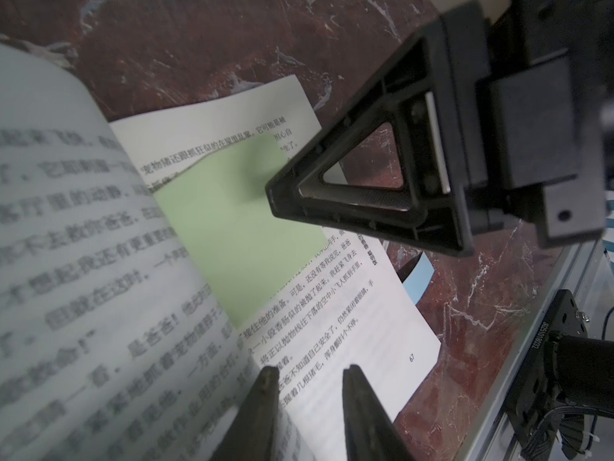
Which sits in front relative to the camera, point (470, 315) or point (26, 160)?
It's point (26, 160).
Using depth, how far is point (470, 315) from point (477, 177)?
They're about 21.7 centimeters apart.
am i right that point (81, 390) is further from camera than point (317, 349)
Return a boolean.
False
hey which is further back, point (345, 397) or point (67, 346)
Point (345, 397) is deeper.
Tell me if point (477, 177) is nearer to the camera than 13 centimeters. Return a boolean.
True
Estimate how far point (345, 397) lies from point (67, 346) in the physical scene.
Around 8.1 centimeters, point to point.
